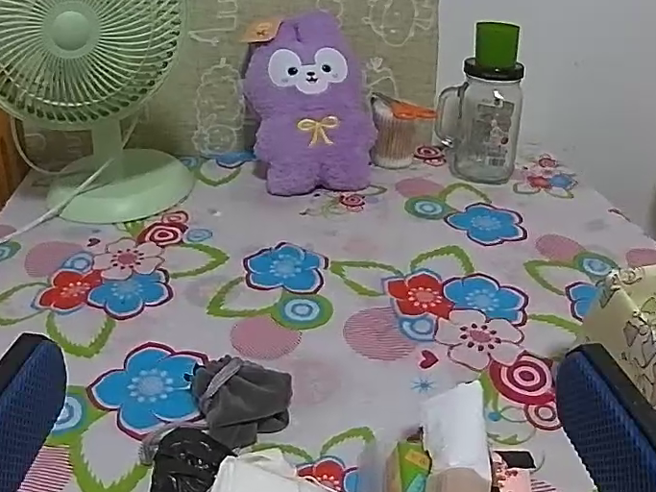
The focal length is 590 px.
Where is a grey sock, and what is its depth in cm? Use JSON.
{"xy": [243, 397], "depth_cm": 33.0}
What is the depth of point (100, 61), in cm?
50.0
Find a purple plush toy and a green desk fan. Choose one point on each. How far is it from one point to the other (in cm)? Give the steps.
Purple plush toy: pixel (308, 103), depth ≈ 65.3 cm
Green desk fan: pixel (75, 36), depth ≈ 47.8 cm
Difference in the image plane ≈ 20.7 cm
Depth difference = 65.3 − 47.8 = 17.5 cm
Straight-line distance = √(difference in the image plane² + depth difference²) = √(20.7² + 17.5²) = 27.1 cm
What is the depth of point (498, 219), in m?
0.60
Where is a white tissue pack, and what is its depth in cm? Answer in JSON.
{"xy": [459, 425], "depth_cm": 27.5}
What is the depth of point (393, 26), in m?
0.75
